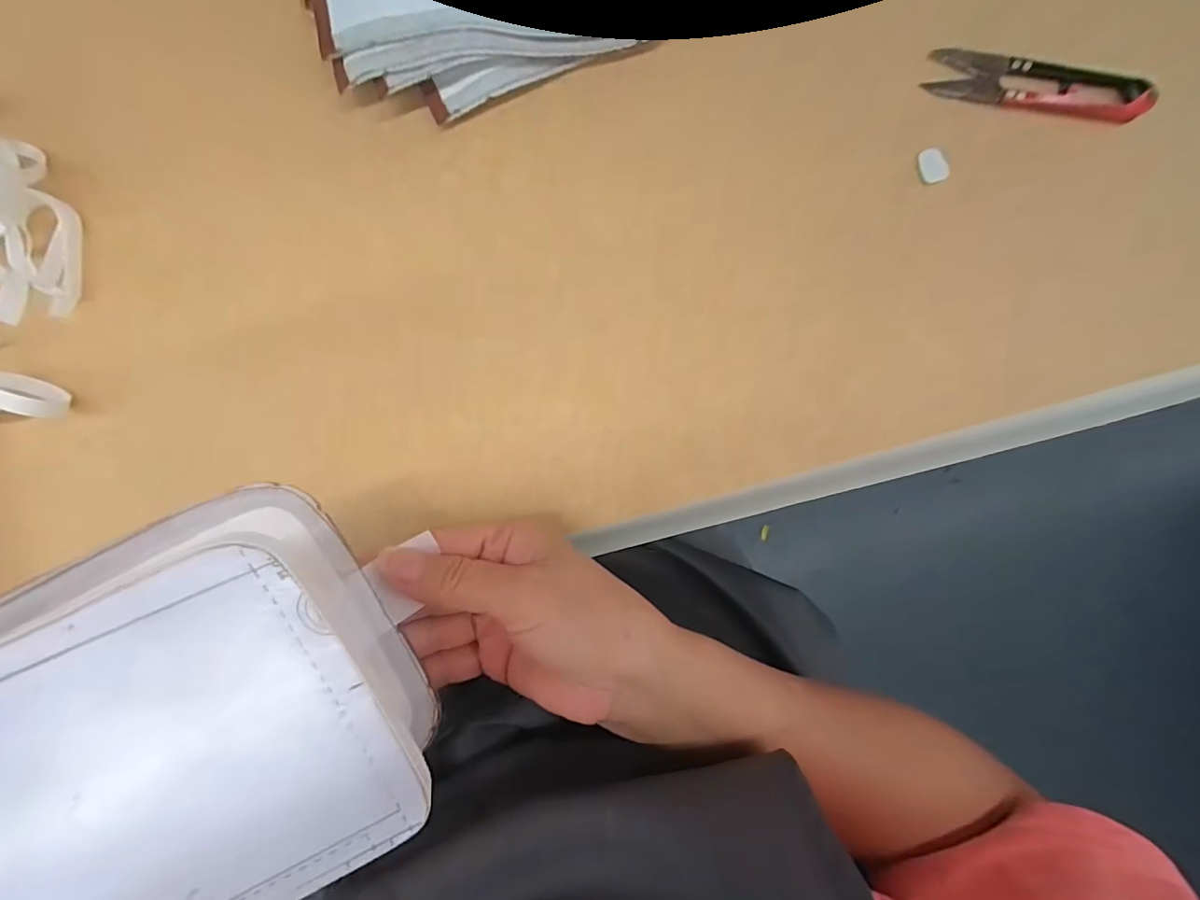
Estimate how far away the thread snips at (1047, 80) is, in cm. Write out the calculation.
Edges: (929, 57), (1158, 92)
True size ≈ 11.4 cm
Size in pixels = √((1158 − 929)² + (92 − 57)²) = 232 px
Focal length ≈ 520 px
Distance from the camera = focal length × true size / size in pixels = 520 × 11.4 / 232 = 25.6 cm
